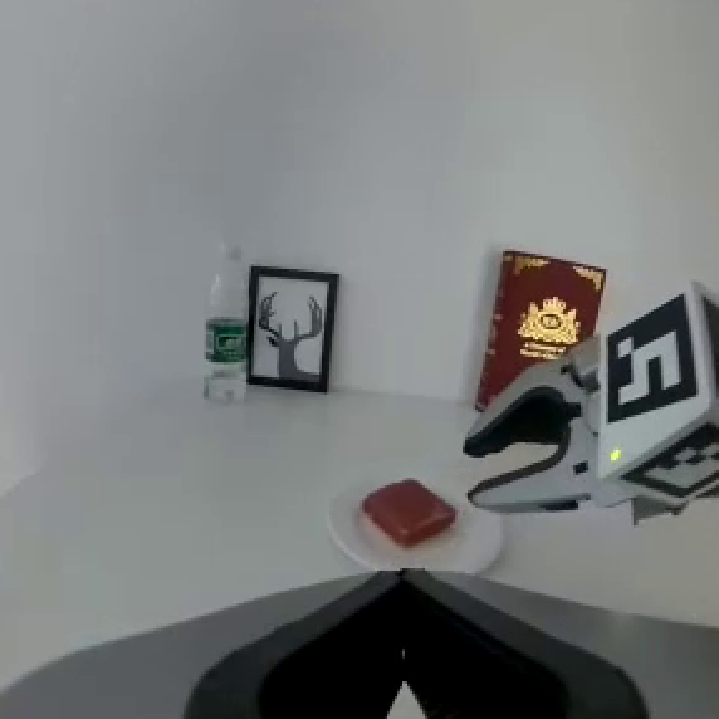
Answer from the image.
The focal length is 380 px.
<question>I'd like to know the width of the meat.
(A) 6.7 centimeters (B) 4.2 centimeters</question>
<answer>(A)</answer>
